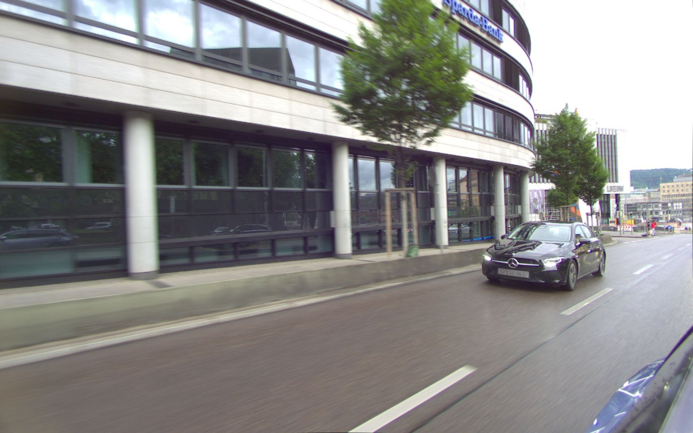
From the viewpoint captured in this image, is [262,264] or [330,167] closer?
[262,264]

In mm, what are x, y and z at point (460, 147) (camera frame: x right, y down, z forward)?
(6535, -3445, 19818)

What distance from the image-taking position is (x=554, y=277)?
23.4 ft

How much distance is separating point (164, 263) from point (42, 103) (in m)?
4.97

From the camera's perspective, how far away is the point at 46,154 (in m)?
12.9

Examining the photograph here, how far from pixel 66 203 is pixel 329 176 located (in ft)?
29.7

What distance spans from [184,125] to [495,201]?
70.5ft

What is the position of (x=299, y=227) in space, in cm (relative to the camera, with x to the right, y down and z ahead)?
(-168, 59, 1413)

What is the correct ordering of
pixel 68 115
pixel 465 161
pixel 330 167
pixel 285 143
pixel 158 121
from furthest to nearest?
pixel 465 161, pixel 330 167, pixel 285 143, pixel 158 121, pixel 68 115

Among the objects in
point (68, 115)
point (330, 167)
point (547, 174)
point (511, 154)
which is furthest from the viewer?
point (511, 154)

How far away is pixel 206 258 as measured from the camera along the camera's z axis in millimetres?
11915

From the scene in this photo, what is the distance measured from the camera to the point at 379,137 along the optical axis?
9.35 m

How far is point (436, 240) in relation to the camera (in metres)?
20.3

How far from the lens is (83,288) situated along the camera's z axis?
8.30 meters

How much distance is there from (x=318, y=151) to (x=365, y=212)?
3.73 metres

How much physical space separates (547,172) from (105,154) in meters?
21.5

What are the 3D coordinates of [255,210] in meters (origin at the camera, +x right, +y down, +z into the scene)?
(-3.12, -0.08, 12.87)

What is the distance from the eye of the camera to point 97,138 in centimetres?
1268

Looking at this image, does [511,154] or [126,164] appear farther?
[511,154]

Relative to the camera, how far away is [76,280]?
9320mm

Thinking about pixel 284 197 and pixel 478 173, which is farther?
pixel 478 173

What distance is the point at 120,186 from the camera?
10090 millimetres

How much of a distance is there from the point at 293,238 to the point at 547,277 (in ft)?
31.4
